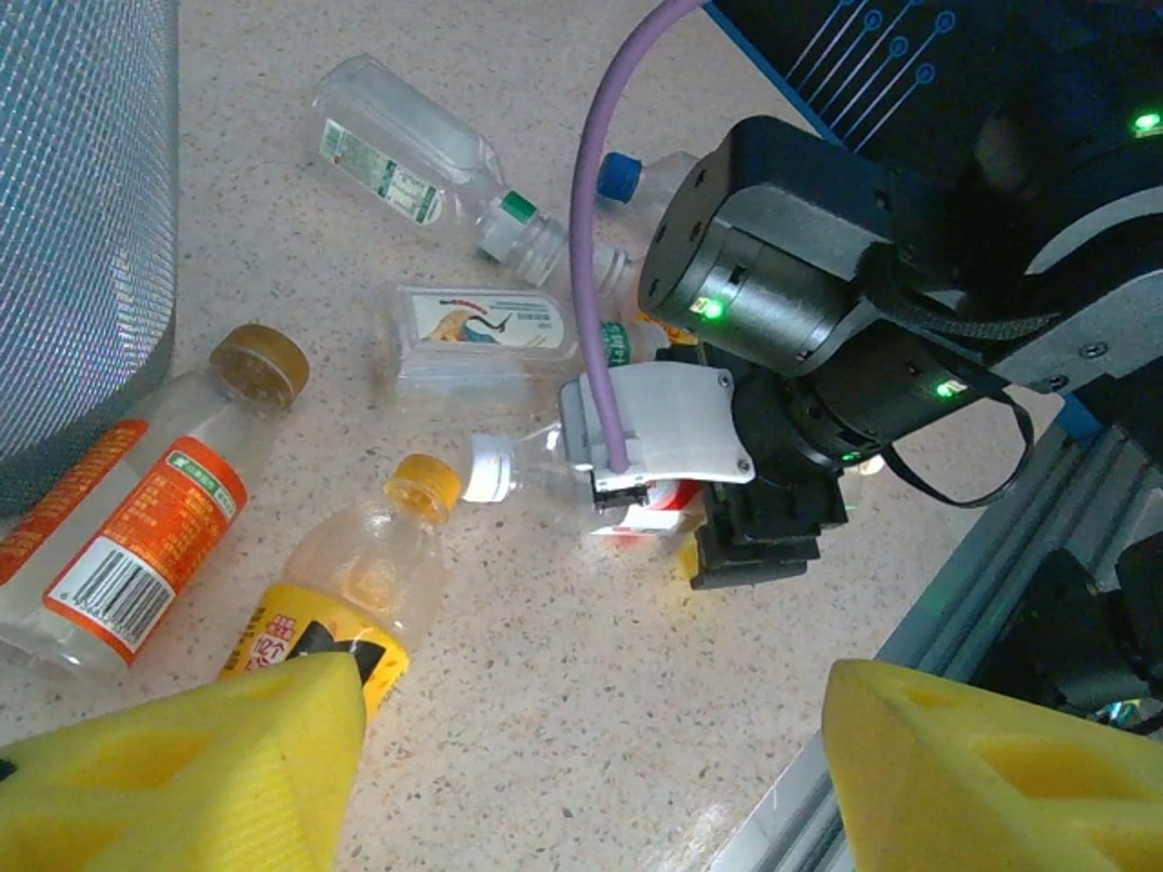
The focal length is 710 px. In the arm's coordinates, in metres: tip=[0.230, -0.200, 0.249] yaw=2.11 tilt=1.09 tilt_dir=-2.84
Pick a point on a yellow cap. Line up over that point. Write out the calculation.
Yellow cap: at (422, 482)
Going straight down, the gripper lands at: (346, 816)
Gap right in the image ≈ 0.003 m
Gap up in the image ≈ 0.125 m
Image right, in the arm's axes = (cos(yaw), sin(yaw)) = (cos(2.11), sin(2.11)) = (-0.513, 0.858)
Image up, in the arm's axes = (-sin(yaw), cos(yaw)) = (-0.858, -0.513)
Move = gap right · image right + gap up · image up = 0.003 · (-0.513, 0.858) + 0.125 · (-0.858, -0.513) = (-0.109, -0.062) m
New position = tip + move = (0.230, -0.200) + (-0.109, -0.062) = (0.121, -0.262) m
Distance to move = √((-0.109)² + (-0.062)²) = 0.125 m
Lined up before the move (within 0.02 m)? 0.125 ≥ 0.02, so no
